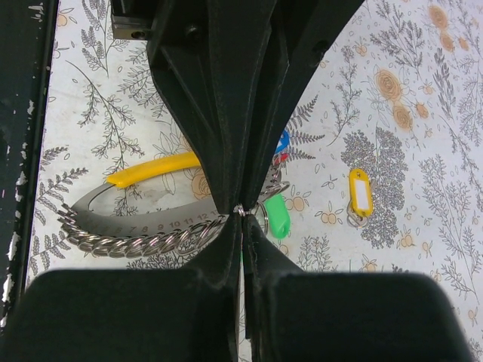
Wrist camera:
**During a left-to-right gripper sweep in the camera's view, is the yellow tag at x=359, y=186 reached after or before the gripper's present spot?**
After

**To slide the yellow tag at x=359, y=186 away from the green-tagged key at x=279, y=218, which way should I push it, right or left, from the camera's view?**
Right

